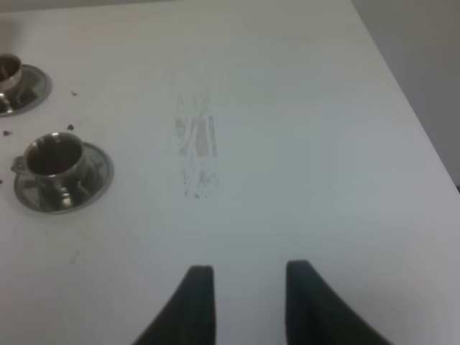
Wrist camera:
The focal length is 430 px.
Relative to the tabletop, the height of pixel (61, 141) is 3.9 cm.
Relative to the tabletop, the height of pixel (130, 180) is 0.0 cm.
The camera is 36.4 cm above the tabletop.
